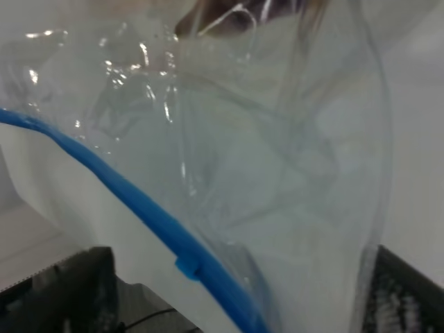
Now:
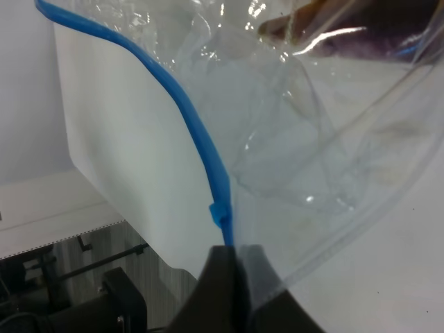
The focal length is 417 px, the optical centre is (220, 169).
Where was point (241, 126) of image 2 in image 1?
[155, 126]
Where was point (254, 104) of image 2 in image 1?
[161, 101]
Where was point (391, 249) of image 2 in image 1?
[311, 225]
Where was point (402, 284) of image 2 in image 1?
[329, 258]
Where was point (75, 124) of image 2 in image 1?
[10, 155]
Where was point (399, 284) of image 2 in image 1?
[326, 259]
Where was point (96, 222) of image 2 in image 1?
[65, 252]
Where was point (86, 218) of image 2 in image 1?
[54, 249]
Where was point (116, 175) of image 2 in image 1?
[57, 201]
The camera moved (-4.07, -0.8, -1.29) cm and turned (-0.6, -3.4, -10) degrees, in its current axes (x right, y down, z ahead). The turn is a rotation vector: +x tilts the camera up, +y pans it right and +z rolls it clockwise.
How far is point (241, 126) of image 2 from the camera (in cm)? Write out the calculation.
Same point in image 1: (155, 126)
Lens distortion: small
With the camera's turn undone = (155, 126) rotated by (0.6, 3.4, 10) degrees = (189, 113)
Parallax in x = 189 − 241 = -52 px
Pixels from centre = 189 − 220 = -31 px
Depth = (focal length × move right − pixels from centre × move ahead) ÷ parallax = (417 × (-4.07) − (-31) × (-1.29)) ÷ (-52) = (-1697.19 − 39.99) ÷ (-52) = -1737.18 ÷ (-52) = 33.4 cm
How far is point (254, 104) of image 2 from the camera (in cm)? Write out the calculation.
Same point in image 1: (161, 101)
Lens distortion: small
With the camera's turn undone = (161, 101) rotated by (0.6, 3.4, 10) degrees = (199, 90)
Parallax in x = 199 − 254 = -55 px
Pixels from centre = 199 − 220 = -21 px
Depth = (focal length × move right − pixels from centre × move ahead) ÷ parallax = (417 × (-4.07) − (-21) × (-1.29)) ÷ (-55) = (-1697.19 − 27.09) ÷ (-55) = -1724.28 ÷ (-55) = 31.4 cm
